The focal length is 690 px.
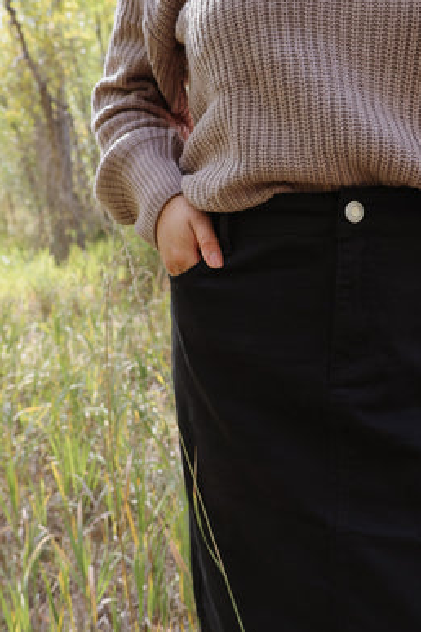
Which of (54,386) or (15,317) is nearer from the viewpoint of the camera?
(54,386)

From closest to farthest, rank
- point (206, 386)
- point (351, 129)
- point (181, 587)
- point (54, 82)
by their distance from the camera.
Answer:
1. point (351, 129)
2. point (206, 386)
3. point (181, 587)
4. point (54, 82)

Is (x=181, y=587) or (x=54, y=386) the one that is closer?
(x=181, y=587)

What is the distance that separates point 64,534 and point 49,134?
4.54m

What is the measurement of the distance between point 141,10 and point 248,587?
36.8 inches

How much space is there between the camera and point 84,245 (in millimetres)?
5633

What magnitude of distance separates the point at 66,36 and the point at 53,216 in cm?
138

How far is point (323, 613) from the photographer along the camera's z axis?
96 cm

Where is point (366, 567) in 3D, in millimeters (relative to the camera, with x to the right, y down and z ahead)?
(206, 332, 906)

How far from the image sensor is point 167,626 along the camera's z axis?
1.27 m

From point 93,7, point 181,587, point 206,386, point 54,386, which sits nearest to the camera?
point 206,386

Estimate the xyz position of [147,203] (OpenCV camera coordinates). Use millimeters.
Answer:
(-98, -176, 1090)

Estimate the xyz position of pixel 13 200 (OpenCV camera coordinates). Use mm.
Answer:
(-2824, -1663, 10019)

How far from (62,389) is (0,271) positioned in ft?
9.73

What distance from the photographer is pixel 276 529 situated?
0.98 metres

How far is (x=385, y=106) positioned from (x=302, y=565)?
2.06ft

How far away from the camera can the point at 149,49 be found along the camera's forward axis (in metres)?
1.13

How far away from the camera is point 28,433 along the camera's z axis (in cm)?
215

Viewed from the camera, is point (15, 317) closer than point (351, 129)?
No

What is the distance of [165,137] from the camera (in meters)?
1.14

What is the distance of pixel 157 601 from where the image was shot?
1.34m

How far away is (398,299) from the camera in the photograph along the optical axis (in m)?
0.86

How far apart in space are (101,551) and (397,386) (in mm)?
1143
